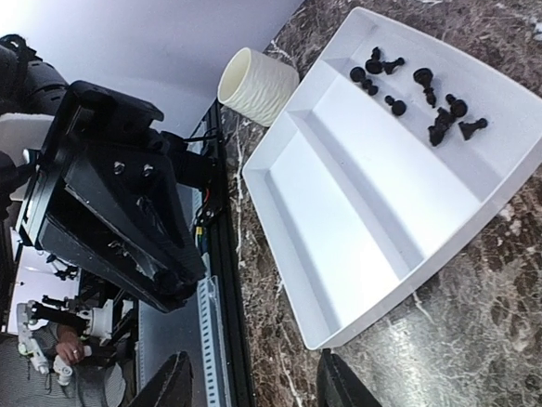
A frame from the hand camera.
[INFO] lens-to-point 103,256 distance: 133 millimetres
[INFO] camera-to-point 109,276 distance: 134 millimetres
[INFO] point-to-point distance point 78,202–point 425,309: 246 millimetres
